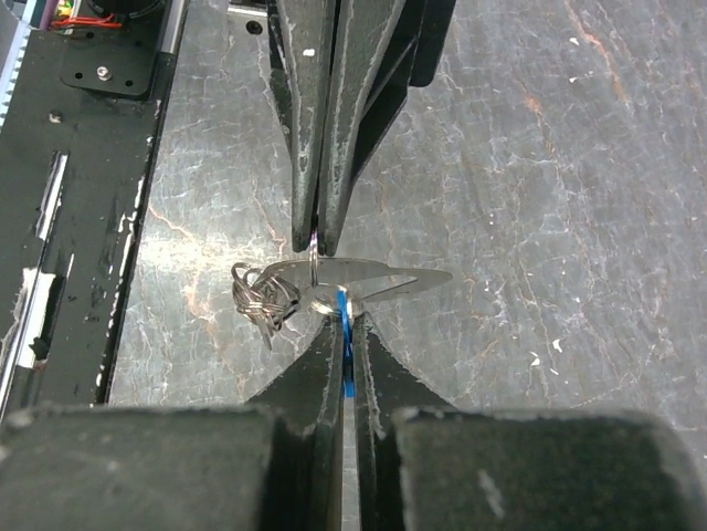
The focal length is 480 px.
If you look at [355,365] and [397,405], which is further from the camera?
[355,365]

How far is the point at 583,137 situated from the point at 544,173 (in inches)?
2.41

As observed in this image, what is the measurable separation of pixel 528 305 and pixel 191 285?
27.9 cm

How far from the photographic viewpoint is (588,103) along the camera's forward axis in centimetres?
47.1

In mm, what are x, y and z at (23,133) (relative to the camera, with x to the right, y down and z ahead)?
(-264, -106, 380)

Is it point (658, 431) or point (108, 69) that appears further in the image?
point (108, 69)

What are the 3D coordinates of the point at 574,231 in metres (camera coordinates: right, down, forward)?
(0.202, -0.031, 0.433)

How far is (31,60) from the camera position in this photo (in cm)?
39.5

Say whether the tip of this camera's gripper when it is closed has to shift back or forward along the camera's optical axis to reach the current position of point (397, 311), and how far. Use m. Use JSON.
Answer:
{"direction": "forward", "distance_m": 0.241}

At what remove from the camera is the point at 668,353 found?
416 mm

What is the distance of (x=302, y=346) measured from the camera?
0.373 metres

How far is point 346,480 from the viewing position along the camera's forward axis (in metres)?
0.083

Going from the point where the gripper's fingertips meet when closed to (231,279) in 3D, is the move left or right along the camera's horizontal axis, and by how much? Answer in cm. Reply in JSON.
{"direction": "left", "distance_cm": 9.5}

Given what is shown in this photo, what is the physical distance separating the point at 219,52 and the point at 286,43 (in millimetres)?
345

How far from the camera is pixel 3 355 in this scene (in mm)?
339

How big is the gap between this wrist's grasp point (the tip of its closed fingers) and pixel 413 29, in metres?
0.097

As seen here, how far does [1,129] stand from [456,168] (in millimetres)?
378

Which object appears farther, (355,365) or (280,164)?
(280,164)

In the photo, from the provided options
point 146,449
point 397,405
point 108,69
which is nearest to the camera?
point 146,449

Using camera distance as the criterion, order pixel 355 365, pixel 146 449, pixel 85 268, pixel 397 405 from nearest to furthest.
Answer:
pixel 146 449, pixel 397 405, pixel 355 365, pixel 85 268

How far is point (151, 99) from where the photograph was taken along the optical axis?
405 mm

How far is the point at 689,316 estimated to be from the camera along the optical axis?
1.404ft

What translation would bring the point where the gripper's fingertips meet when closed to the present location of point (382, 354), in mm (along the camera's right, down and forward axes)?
(8, 3, -43)

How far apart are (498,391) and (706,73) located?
417 mm

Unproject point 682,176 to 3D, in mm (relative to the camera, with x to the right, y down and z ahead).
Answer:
(324, -88, 466)

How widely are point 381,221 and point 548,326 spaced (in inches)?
6.62

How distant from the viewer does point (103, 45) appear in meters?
0.399
